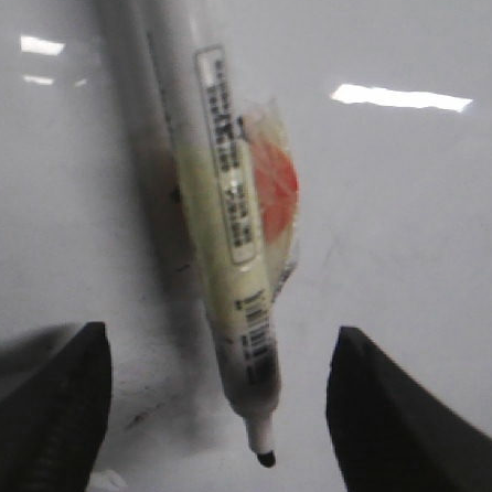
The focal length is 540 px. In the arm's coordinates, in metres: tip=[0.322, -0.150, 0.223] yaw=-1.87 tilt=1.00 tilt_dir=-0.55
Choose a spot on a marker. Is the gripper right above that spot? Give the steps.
Marker: at (225, 243)
Going straight down, the gripper lands at: (217, 367)
Offset right in the image: about -0.009 m
Offset up in the image: about 0.016 m
Image right, in the arm's axes = (cos(yaw), sin(yaw)) = (cos(-1.87), sin(-1.87)) = (-0.295, -0.956)
Image up, in the arm's axes = (-sin(yaw), cos(yaw)) = (0.956, -0.295)
Move = offset right * image right + offset up * image up = -0.009 * (-0.295, -0.956) + 0.016 * (0.956, -0.295) = (0.018, 0.004) m
New position = tip + move = (0.322, -0.150) + (0.018, 0.004) = (0.340, -0.146) m
Distance to move = sqrt(0.018^2 + 0.004^2) = 0.018 m
Lined up (within 0.02 m)? 0.018 < 0.02, so yes
